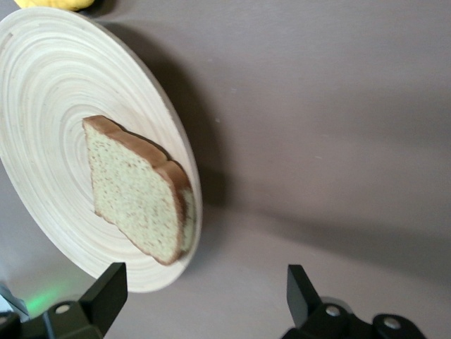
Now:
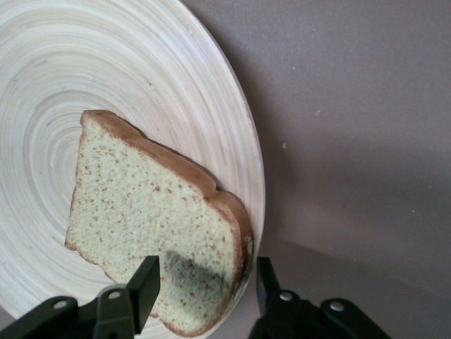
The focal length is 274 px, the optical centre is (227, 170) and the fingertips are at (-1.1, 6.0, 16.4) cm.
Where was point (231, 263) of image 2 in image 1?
[174, 209]
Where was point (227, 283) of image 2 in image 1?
[176, 223]
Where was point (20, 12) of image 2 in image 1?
[35, 58]
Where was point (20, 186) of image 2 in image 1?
[65, 177]
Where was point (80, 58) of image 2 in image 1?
[75, 81]
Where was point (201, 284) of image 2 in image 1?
[164, 227]
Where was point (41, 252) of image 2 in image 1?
[85, 221]
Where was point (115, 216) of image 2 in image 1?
[114, 188]
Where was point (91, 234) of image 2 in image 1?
[106, 203]
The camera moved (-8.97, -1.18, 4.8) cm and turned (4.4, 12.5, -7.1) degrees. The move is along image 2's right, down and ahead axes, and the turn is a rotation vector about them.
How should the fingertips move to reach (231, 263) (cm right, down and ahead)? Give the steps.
In image 1: (174, 209)
Lens distortion: small
With the camera's turn undone = (174, 209) rotated by (-4.4, -12.5, 7.1) degrees = (101, 223)
Parallax in x = 101 - 231 = -130 px
Pixels from centre = 101 - 227 = -126 px
Depth = (focal length * move right - pixels from centre * move ahead) / parallax = (274 * (-8.97) - (-126) * 4.8) / (-130) = (-2457.78 - (-604.8)) / (-130) = -1852.98 / (-130) = 14.3 cm
Right of the camera = (x - centre x) * depth / focal length = (231 - 227) * 14.3 / 274 = 0.2 cm
Down from the camera = (y - centre y) * depth / focal length = (263 - 170) * 14.3 / 274 = 4.9 cm
Offset = (right, down, depth) - fingertips = (0.2, 4.9, 14.3) - (-1.1, 6.0, 16.4) = (1.3, -1.1, -2.1) cm
Between the fingers? maybe
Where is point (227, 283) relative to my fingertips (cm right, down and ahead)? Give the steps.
In image 1: (176, 223)
Lens distortion: small
With the camera's turn undone = (176, 223) rotated by (-4.4, -12.5, 7.1) degrees = (101, 239)
Parallax in x = 101 - 227 = -126 px
Pixels from centre = 101 - 227 = -126 px
Depth = (focal length * move right - pixels from centre * move ahead) / parallax = (274 * (-8.97) - (-126) * 4.8) / (-126) = (-2457.78 - (-604.8)) / (-126) = -1852.98 / (-126) = 14.7 cm
Right of the camera = (x - centre x) * depth / focal length = (227 - 227) * 14.7 / 274 = 0.0 cm
Down from the camera = (y - centre y) * depth / focal length = (283 - 170) * 14.7 / 274 = 6.1 cm
Offset = (right, down, depth) - fingertips = (0.0, 6.1, 14.7) - (-1.1, 6.0, 16.4) = (1.1, 0.1, -1.7) cm
Between the fingers? yes
